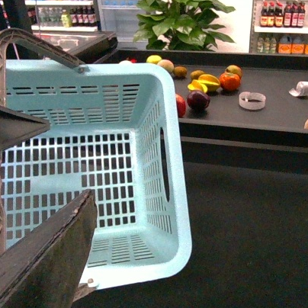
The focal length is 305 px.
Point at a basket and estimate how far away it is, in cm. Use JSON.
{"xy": [97, 147], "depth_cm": 57.9}
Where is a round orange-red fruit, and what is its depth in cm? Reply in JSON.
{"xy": [230, 82], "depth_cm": 125.8}
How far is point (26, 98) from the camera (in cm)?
44.7
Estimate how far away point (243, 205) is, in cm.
71.2
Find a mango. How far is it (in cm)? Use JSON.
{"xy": [210, 82], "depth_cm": 125.3}
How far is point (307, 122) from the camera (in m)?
0.981
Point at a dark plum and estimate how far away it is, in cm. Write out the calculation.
Pixel: (199, 101)
Endpoints: (188, 93), (206, 107)
Size in the image = √((206 − 188)² + (107 − 93)²) = 23 px
True size ≈ 8.5 cm
Depth = focal length × true size ÷ size in the image = 305 × 8.5 ÷ 23 = 112.7 cm
